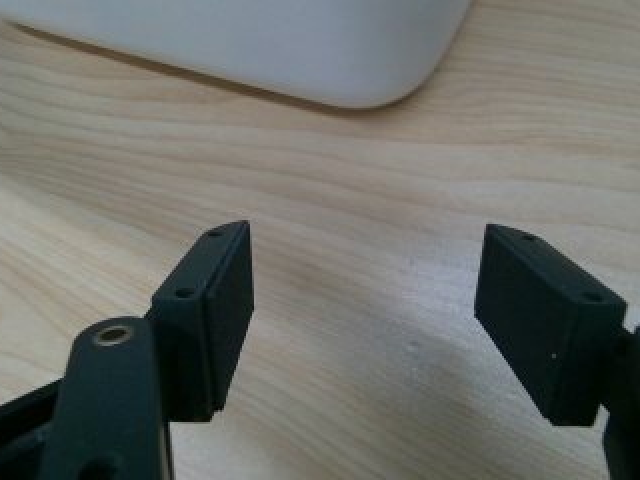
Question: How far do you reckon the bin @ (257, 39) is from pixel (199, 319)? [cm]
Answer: 11.3 cm.

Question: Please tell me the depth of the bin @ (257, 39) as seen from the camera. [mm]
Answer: 148 mm.

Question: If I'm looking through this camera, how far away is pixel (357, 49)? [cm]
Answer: 13.8 cm.

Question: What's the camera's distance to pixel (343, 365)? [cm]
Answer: 12.7 cm.

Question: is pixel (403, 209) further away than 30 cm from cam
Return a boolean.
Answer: False

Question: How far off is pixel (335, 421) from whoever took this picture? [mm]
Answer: 120 mm.

